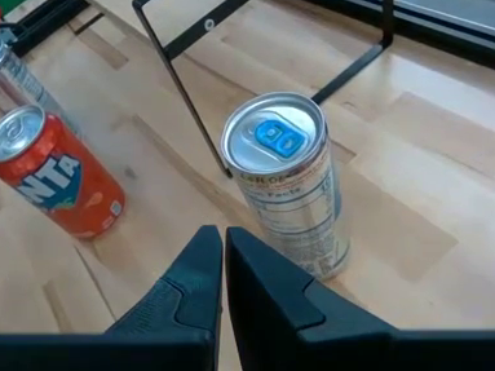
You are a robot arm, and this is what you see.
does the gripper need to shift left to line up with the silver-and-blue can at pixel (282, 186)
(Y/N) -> N
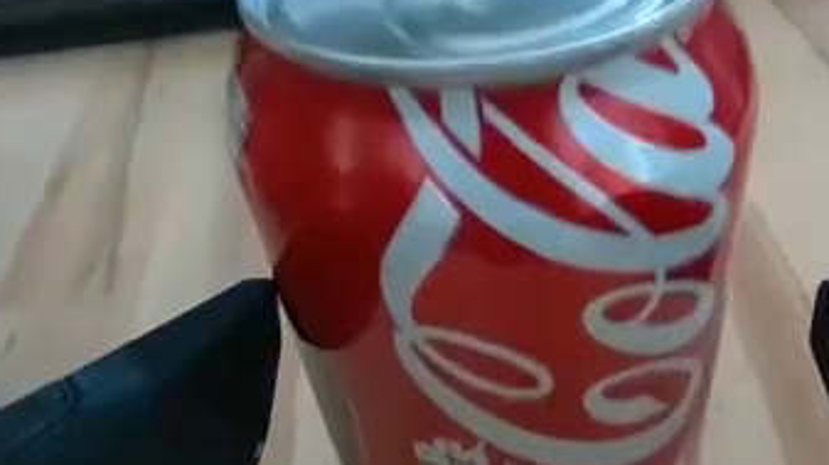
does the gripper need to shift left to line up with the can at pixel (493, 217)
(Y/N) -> Y
